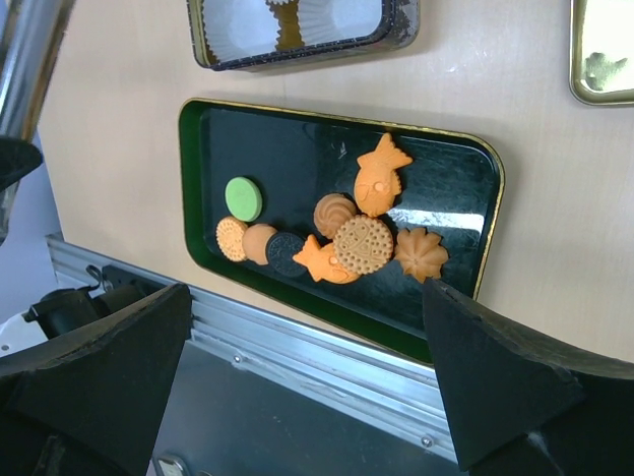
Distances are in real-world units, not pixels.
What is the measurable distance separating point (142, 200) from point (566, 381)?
53.6 cm

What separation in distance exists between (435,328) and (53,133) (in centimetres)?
67.3

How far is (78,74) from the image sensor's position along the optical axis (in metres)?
0.523

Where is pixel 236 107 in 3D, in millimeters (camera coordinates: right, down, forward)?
(-74, -119, 367)

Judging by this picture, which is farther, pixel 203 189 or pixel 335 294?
pixel 203 189

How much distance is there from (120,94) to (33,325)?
287 mm

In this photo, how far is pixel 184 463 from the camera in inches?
26.00

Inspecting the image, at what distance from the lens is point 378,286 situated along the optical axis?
0.349m

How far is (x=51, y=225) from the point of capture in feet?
2.409

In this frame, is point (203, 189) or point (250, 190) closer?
point (250, 190)

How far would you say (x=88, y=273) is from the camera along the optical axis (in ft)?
2.185

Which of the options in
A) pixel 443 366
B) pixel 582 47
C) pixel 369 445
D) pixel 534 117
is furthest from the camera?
pixel 369 445

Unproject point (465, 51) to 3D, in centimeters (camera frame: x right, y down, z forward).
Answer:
(9.8, -12.3, 26.3)

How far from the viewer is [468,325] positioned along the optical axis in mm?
102

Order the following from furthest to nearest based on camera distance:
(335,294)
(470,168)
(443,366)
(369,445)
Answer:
(369,445) > (335,294) > (470,168) > (443,366)

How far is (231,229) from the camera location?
0.418m

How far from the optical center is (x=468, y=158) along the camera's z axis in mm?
277

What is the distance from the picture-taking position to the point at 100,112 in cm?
52.0

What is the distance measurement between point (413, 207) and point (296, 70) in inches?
6.00

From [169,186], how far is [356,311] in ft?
0.898

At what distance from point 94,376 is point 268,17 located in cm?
30.1

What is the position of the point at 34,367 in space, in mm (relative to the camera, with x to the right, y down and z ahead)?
(-52, 24, 74)

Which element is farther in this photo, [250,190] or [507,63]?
[250,190]
